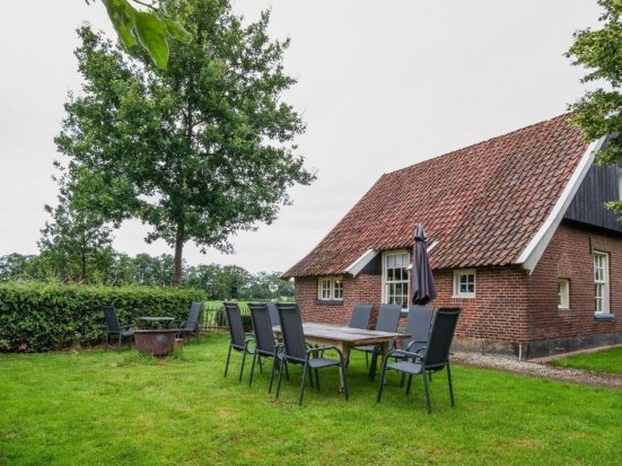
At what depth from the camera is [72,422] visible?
4992mm

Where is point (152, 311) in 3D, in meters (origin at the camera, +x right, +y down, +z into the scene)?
(-5.03, 2.51, 13.84)

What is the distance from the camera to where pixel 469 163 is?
49.3 feet

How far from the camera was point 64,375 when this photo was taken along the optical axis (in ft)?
25.6

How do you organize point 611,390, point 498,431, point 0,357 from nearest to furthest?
point 498,431 → point 611,390 → point 0,357

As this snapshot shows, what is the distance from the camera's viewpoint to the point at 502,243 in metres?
10.7

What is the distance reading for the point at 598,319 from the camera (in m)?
12.6

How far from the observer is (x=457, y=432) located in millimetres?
4856

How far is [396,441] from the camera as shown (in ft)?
15.0

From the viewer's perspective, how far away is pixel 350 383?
7.46m

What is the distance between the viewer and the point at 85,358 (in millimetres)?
9856

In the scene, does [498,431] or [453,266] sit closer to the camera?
[498,431]

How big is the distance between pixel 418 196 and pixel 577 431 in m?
11.0

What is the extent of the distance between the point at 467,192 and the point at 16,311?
41.8 feet

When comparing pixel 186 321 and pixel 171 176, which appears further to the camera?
pixel 171 176

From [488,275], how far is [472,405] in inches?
213

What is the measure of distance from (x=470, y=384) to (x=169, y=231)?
14.7 meters

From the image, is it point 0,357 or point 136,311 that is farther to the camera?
point 136,311

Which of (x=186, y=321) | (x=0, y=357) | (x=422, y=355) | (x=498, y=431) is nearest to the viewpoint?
(x=498, y=431)

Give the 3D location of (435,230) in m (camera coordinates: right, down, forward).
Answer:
(3.67, -0.07, 13.03)

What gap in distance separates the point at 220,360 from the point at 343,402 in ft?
14.3

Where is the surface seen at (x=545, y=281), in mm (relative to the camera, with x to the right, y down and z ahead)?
(5698, 1180, 10743)

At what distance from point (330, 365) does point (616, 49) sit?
7733 millimetres
